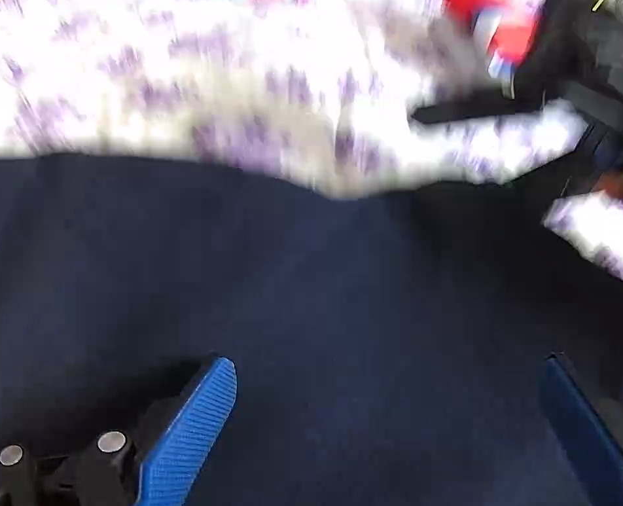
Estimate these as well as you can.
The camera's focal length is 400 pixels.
Input: Which of the floral bedspread located at 128,77 and the navy pants located at 324,293 is at the front, depth-wise?
Output: navy pants
Input: Find the depth of the spot at 507,368. Use metres. Number only.
Output: 0.147
Input: whether the spot at 549,175 is farther from the viewer than the spot at 125,207
Write 1 for yes and 0 for no.
Output: 1
Input: The spot at 273,414 is how far from the camera in metres? Number only.
Output: 0.127
Input: What's the camera depth reading for the spot at 524,426 in metres? Number only.
Output: 0.132
Input: Give me the depth of the spot at 205,429. Use metres. Number only.
Output: 0.101
Input: Checking: how far is the floral bedspread located at 128,77 from the navy pants located at 324,293 in metres? Number only.
Output: 0.247
